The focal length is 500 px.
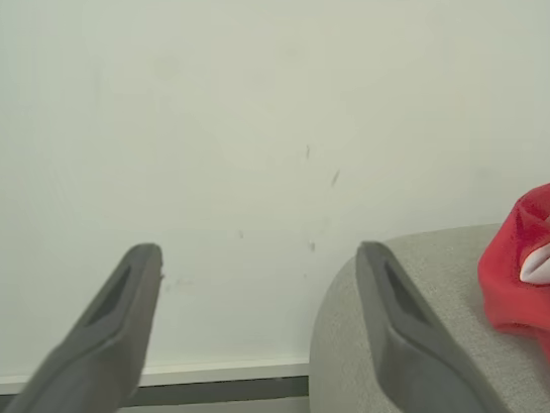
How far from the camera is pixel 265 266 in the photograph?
2.072 feet

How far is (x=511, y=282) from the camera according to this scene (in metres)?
0.318

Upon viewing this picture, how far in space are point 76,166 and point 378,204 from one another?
367 millimetres

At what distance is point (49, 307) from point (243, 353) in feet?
0.892

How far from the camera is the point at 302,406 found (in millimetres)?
688

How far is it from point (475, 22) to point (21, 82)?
1.629 feet

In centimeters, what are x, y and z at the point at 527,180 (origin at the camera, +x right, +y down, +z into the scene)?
(31.0, -3.2, 59.7)

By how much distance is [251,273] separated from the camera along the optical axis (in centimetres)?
63.6

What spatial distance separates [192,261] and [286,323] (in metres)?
0.158

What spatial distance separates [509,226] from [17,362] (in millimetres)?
662

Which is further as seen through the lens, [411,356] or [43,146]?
[43,146]

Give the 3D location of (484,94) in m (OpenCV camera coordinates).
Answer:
(0.238, -0.127, 0.560)

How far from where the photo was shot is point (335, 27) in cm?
53.1

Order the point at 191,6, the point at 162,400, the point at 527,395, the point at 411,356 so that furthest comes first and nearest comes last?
the point at 162,400 → the point at 191,6 → the point at 527,395 → the point at 411,356

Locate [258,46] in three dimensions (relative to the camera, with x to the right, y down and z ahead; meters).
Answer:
(-0.017, -0.170, 0.536)

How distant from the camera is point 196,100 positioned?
554 mm

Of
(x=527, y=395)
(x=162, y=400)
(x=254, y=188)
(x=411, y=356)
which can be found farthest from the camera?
(x=162, y=400)

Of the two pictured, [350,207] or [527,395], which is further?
[350,207]

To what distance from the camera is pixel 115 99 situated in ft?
1.810

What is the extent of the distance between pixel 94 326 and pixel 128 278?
14 millimetres

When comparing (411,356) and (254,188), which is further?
(254,188)

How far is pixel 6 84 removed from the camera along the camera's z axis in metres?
0.542

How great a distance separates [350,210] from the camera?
60.8 cm
